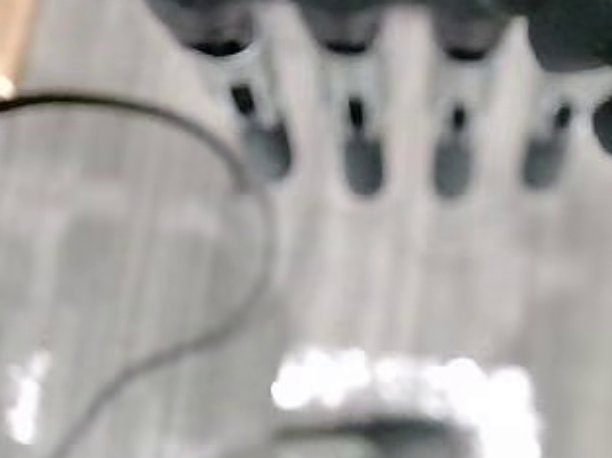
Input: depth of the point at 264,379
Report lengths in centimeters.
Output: 56.1 centimetres.
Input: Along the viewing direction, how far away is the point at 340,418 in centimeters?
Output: 55.1 centimetres.
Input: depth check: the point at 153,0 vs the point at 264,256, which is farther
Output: The point at 264,256.
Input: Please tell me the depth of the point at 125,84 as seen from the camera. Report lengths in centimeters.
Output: 62.6 centimetres.
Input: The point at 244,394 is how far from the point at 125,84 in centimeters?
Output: 32.2 centimetres.
